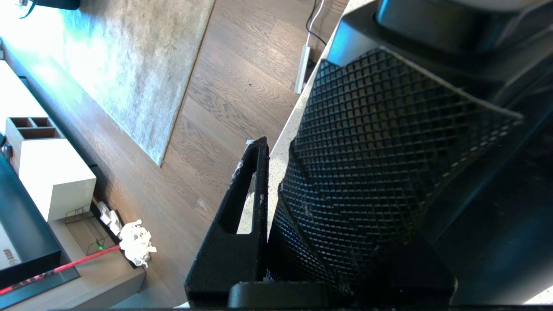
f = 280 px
Report the depth value at the spot at pixel (x=87, y=135). Use m. Digits only.
=> 2.64
What's the distance from my viewpoint to the spot at pixel (x=46, y=182) in m? Digits only.
=> 2.27
Give me the range from the camera to the spot at pixel (x=130, y=97). Use m. Digits only.
=> 2.18
whether the spot at pixel (x=11, y=154) is farther from the viewer than the spot at pixel (x=169, y=70)
Yes or no?
=> yes
How far does the camera sit from the spot at pixel (x=264, y=56) in m? Digits only.
=> 1.46
Measure how far the spot at pixel (x=14, y=251) and the spot at pixel (x=169, y=70) are from each other. Use m. Digits only.
=> 1.85
Depth reading at the spot at pixel (x=14, y=251) in m? Digits only.
=> 2.11
